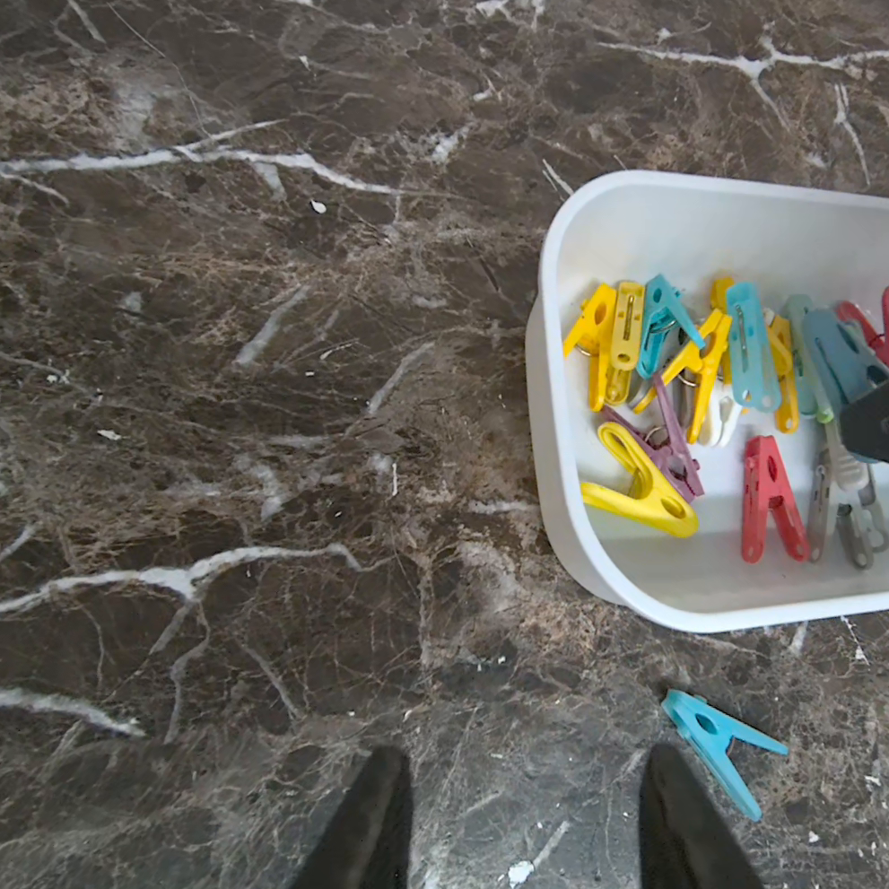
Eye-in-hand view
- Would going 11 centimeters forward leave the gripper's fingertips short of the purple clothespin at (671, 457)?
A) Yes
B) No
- A)
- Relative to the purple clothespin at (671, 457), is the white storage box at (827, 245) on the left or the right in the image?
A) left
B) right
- B)
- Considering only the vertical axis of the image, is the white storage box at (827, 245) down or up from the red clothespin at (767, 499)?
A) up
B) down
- A)
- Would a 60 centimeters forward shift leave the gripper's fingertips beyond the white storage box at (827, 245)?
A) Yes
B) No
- A)
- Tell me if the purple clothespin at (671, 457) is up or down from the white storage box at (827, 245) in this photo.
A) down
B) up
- A)
